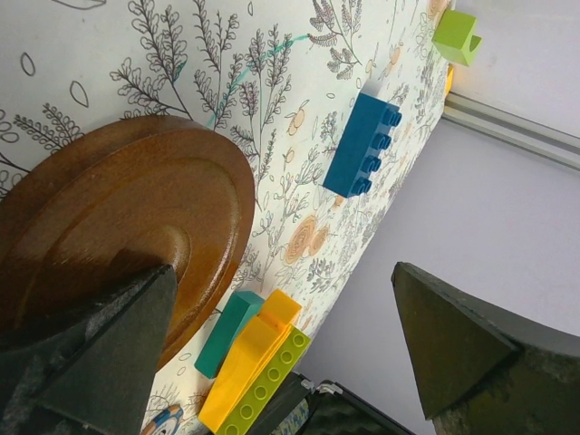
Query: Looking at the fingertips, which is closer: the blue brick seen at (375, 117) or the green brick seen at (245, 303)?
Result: The green brick.
